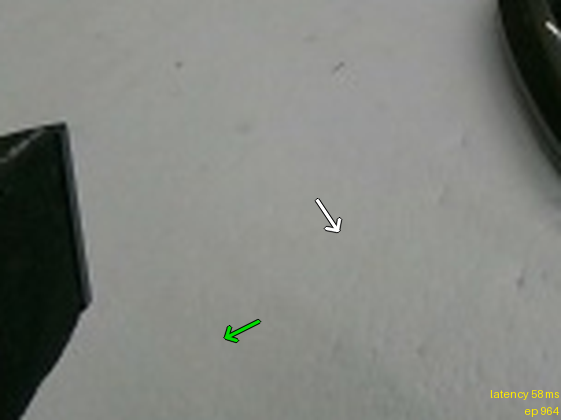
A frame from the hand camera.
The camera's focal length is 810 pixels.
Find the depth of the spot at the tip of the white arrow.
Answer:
Approximately 7.2 inches.
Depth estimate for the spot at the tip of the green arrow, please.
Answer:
Roughly 6.7 inches from the viewpoint.
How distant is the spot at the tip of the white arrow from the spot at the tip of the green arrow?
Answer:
I get 1.4 inches.
